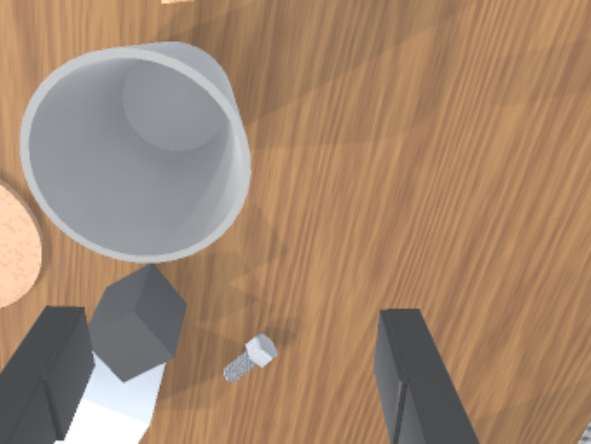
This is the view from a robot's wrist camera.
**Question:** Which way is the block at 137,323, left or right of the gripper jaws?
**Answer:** left

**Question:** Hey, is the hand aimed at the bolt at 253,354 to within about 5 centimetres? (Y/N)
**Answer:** N.

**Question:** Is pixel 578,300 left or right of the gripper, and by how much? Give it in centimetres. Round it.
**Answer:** 18 right

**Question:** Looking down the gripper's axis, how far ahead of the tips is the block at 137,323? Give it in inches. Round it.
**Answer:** 4

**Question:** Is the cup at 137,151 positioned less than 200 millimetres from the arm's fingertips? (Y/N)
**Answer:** Y.

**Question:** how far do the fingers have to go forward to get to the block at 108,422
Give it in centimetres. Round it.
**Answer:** 9

